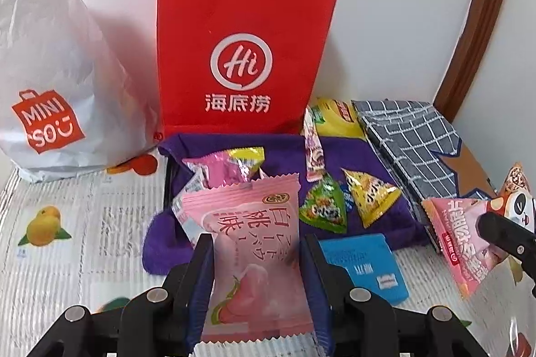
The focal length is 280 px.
**Question:** Pulled directly away from the camera, would the green packet at pixel (324,207) lead the way ahead of the pink packet at pixel (258,295)?
**Answer:** yes

**Question:** With focus locked on the green packet at pixel (324,207), does the pink packet at pixel (258,295) sit in front of the focus or behind the focus?
**Answer:** in front of the focus

